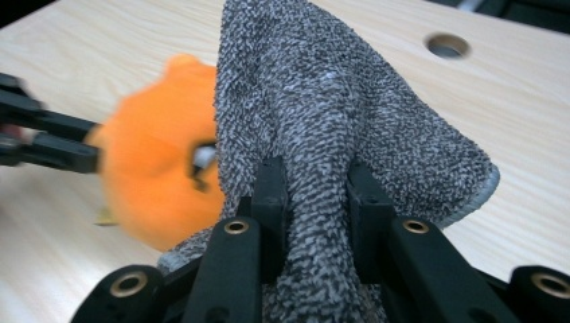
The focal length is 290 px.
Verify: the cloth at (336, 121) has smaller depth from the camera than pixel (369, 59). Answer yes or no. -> yes
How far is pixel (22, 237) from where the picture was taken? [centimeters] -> 23.9 cm
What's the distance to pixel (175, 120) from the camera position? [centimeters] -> 16.5 cm
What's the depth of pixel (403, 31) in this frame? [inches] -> 14.4 in
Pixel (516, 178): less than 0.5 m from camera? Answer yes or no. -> yes
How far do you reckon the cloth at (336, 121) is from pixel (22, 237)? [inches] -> 11.2 in
